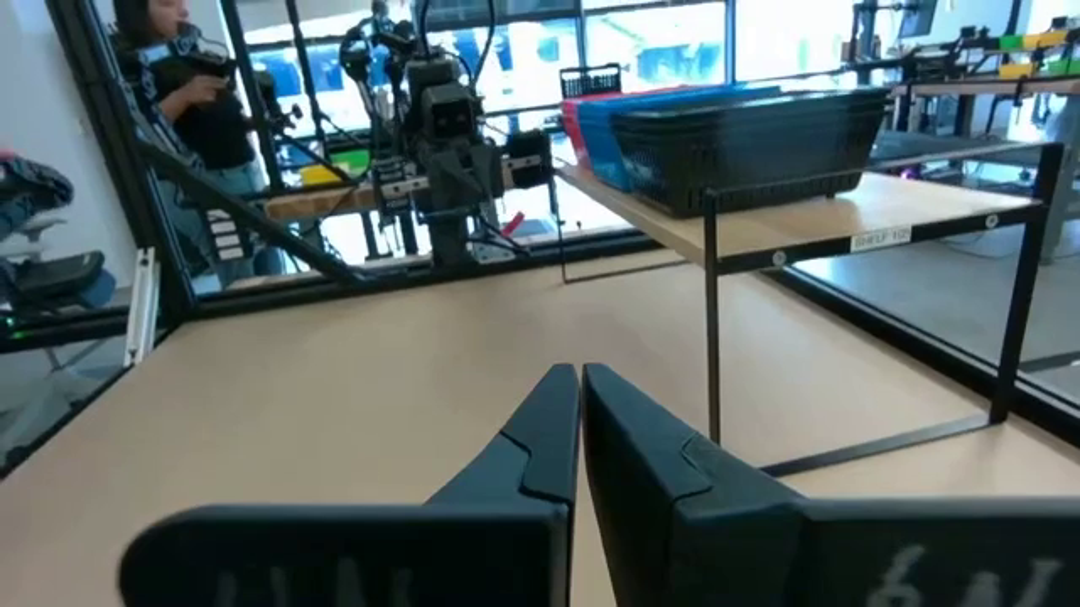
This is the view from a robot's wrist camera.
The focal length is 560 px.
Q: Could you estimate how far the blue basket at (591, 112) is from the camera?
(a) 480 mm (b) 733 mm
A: (a) 480 mm
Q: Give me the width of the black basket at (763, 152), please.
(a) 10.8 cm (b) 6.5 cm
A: (b) 6.5 cm
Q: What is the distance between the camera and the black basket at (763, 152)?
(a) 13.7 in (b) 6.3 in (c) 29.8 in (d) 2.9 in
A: (a) 13.7 in
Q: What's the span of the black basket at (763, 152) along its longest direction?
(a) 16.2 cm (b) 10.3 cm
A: (a) 16.2 cm
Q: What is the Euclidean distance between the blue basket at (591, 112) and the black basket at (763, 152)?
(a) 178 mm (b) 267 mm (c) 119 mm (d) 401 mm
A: (a) 178 mm
